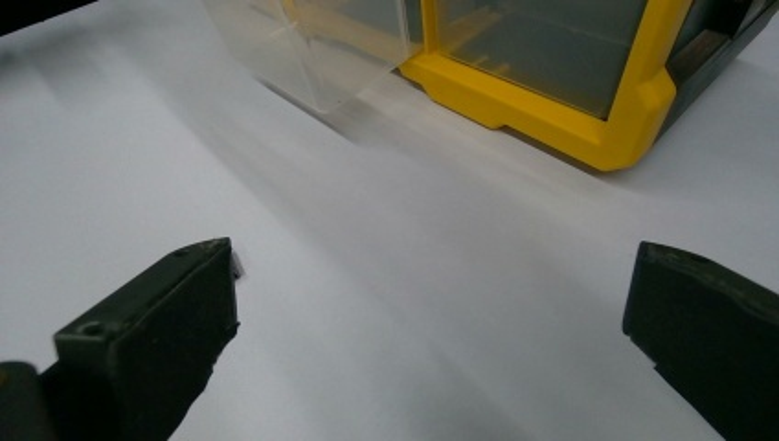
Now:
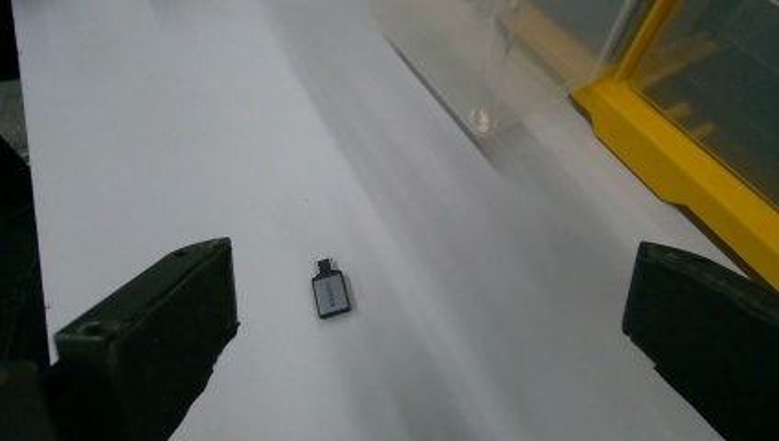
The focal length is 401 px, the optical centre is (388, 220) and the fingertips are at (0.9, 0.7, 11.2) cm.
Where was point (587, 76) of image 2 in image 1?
[401, 53]
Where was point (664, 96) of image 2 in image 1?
[467, 54]
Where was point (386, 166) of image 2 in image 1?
[262, 163]
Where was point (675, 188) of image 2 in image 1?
[493, 114]
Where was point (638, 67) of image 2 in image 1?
[438, 38]
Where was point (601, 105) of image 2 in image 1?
[424, 73]
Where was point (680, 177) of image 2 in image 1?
[493, 103]
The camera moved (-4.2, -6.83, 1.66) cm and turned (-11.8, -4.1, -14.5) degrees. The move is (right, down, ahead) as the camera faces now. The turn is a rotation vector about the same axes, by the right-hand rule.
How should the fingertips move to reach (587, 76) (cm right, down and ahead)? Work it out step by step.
Same point in image 1: (401, 53)
Lens distortion: small
Without the rotation = (401, 53) rotated by (11.8, 4.1, 14.5) degrees = (491, -42)
Parallax in y = -42 - 76 = -118 px
Pixels from centre = -42 - 220 = -262 px
Depth = (focal length * move down - pixels from centre * move ahead) / parallax = (401 * (-6.83) - (-262) * 1.66) / (-118) = (-2738.83 - (-434.92)) / (-118) = -2303.91 / (-118) = 19.5 cm
Right of the camera = (x - centre x) * depth / focal length = (587 - 388) * 19.5 / 401 = 9.7 cm
Down from the camera = (y - centre y) * depth / focal length = (76 - 220) * 19.5 / 401 = -7.0 cm
Offset = (right, down, depth) - fingertips = (9.7, -7.0, 19.5) - (0.9, 0.7, 11.2) = (8.8, -7.7, 8.3) cm
Between the fingers? no
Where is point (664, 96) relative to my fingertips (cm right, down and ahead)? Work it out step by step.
Same point in image 1: (467, 54)
Lens distortion: small
Without the rotation = (467, 54) rotated by (11.8, 4.1, 14.5) degrees = (564, -24)
Parallax in y = -24 - 96 = -120 px
Pixels from centre = -24 - 220 = -244 px
Depth = (focal length * move down - pixels from centre * move ahead) / parallax = (401 * (-6.83) - (-244) * 1.66) / (-120) = (-2738.83 - (-405.04)) / (-120) = -2333.79 / (-120) = 19.4 cm
Right of the camera = (x - centre x) * depth / focal length = (664 - 388) * 19.4 / 401 = 13.4 cm
Down from the camera = (y - centre y) * depth / focal length = (96 - 220) * 19.4 / 401 = -6.0 cm
Offset = (right, down, depth) - fingertips = (13.4, -6.0, 19.4) - (0.9, 0.7, 11.2) = (12.5, -6.7, 8.2) cm
Between the fingers? no
